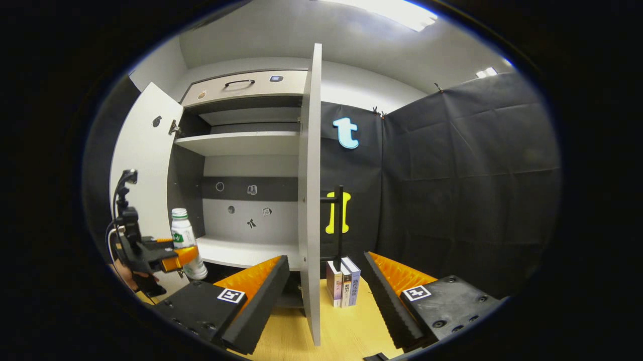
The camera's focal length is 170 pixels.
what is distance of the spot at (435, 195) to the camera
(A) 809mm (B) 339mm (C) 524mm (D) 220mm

A

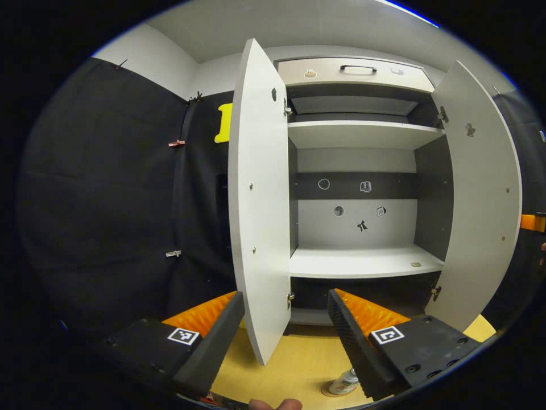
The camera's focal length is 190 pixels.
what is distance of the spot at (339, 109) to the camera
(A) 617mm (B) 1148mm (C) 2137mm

A

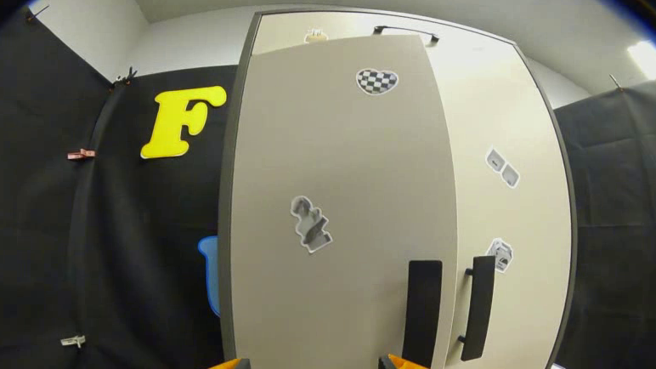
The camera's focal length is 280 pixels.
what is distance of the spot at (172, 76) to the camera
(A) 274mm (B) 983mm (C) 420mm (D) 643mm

B

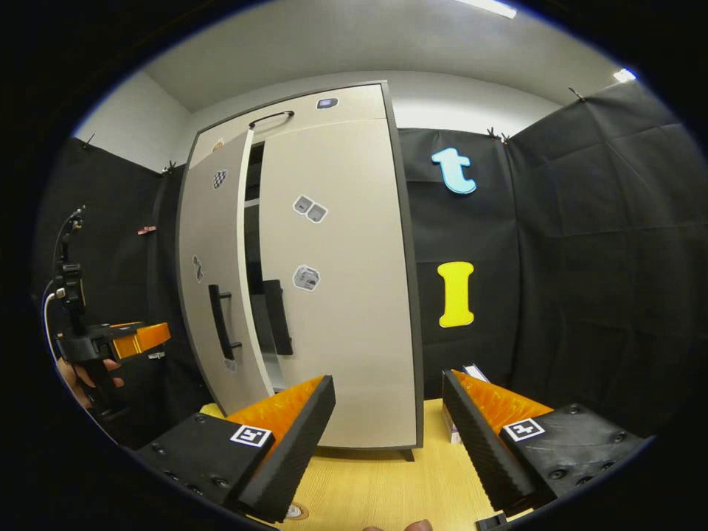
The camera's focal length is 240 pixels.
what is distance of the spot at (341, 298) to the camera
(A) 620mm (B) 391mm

B

